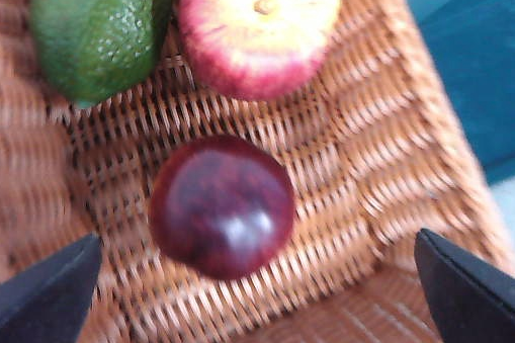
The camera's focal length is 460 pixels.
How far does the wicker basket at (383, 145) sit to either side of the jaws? 5.9 cm to the right
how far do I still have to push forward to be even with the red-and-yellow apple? 8.5 cm
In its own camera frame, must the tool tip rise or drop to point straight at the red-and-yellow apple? Up
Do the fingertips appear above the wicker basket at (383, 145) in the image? No
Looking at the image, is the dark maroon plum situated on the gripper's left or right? Left
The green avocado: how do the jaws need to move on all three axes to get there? 6.5 cm to the left, 5.5 cm up, 8.7 cm forward
